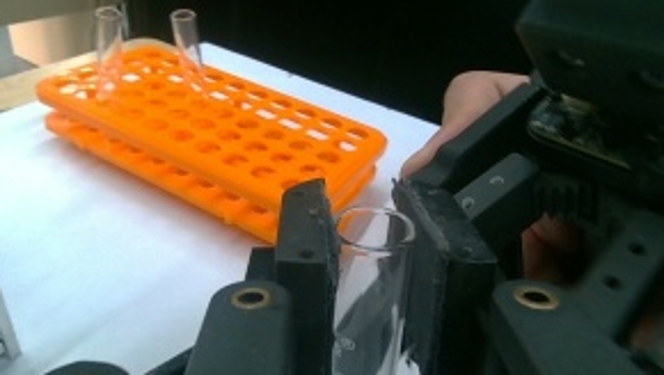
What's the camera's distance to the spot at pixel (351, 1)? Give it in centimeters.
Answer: 116.3 centimeters
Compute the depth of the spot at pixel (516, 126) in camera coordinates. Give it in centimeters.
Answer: 14.5 centimeters
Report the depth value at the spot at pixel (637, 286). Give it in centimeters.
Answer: 10.2 centimeters
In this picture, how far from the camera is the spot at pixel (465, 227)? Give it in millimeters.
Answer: 89 millimeters
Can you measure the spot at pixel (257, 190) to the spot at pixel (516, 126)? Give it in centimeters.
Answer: 18.2 centimeters
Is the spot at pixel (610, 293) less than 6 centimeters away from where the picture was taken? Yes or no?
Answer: no
